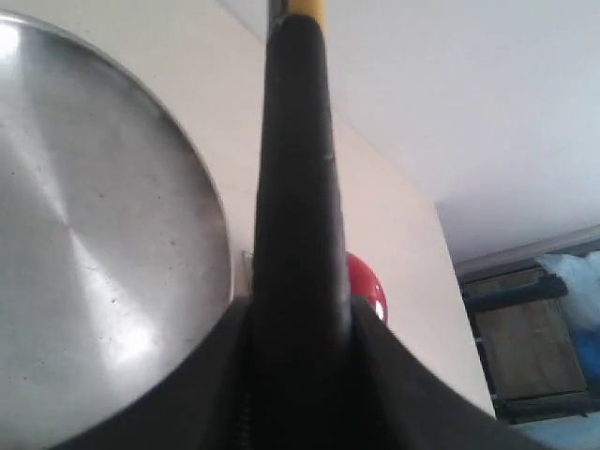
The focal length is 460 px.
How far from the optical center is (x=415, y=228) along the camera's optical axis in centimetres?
79.6

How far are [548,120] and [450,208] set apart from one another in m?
0.341

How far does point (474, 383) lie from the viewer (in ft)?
2.554

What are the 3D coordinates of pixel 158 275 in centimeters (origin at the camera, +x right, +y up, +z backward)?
(-7.7, -3.9, -25.4)

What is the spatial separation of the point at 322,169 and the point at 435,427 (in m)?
0.056

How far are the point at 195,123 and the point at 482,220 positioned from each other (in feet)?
3.150

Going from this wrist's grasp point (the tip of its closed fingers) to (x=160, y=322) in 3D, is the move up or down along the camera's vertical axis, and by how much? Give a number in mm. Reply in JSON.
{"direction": "down", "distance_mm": 30}

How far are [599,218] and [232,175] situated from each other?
3.924ft

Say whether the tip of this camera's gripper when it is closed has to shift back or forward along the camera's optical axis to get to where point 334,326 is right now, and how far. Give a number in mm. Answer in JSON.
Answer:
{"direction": "back", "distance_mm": 32}

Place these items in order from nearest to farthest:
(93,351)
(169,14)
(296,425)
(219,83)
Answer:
(296,425) < (93,351) < (169,14) < (219,83)

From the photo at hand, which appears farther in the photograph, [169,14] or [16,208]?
[169,14]

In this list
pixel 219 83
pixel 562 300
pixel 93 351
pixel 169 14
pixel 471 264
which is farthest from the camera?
pixel 562 300

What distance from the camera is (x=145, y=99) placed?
0.895ft

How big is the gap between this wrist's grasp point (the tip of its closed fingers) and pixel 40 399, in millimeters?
127

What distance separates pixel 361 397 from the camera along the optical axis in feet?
0.285

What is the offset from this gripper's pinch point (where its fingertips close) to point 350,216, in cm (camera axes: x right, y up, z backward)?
(5.9, 1.8, -42.5)

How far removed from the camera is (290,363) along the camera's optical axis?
8.4 centimetres

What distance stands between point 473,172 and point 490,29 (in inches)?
15.99

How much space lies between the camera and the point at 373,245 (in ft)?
1.904

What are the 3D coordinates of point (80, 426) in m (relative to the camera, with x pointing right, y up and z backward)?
(-0.087, -0.089, -0.187)

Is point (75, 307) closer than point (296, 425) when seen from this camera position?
No

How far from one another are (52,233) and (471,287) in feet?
11.546

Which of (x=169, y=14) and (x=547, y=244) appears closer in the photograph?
(x=169, y=14)

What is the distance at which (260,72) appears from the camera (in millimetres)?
465

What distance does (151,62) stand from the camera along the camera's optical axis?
31.7cm

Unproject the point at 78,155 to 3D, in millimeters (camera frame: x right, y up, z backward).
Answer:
(-111, 25, -234)

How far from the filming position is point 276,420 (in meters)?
0.081
